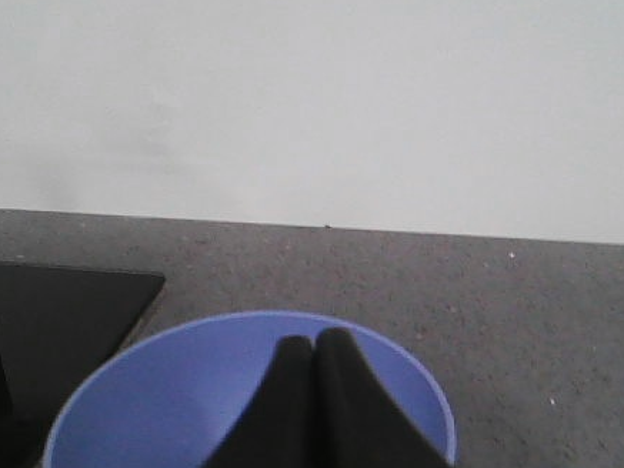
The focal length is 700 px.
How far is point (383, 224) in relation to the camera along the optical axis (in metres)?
0.59

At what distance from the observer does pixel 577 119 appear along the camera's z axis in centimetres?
53.1

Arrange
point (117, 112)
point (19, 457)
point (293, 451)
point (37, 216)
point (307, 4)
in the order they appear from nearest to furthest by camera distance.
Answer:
point (293, 451)
point (19, 457)
point (307, 4)
point (117, 112)
point (37, 216)

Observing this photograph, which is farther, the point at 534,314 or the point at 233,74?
the point at 233,74

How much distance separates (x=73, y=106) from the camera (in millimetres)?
567

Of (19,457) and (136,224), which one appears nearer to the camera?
(19,457)

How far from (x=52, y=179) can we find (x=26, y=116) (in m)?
0.06

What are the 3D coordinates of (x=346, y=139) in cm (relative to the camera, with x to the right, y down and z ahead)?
(2.8, -7.6, 55.8)

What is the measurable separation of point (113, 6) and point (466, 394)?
1.243 feet

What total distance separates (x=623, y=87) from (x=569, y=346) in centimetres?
21.1

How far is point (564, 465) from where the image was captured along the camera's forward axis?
0.34 meters

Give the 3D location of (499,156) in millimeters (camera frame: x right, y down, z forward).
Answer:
(148, -62, 552)

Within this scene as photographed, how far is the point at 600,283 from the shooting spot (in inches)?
19.47

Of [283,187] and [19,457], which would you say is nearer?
[19,457]

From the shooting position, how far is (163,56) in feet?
1.78

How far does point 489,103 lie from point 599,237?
14.8 cm

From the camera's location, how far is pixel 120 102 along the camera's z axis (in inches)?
22.11

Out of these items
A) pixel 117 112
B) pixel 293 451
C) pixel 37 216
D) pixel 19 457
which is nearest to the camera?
pixel 293 451

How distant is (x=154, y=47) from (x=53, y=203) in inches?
6.76

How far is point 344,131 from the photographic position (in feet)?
1.82

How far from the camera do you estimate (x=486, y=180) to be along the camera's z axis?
1.844 feet

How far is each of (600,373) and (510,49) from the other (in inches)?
9.56

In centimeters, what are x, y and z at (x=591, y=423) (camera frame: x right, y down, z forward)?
(14.4, 9.7, 36.8)
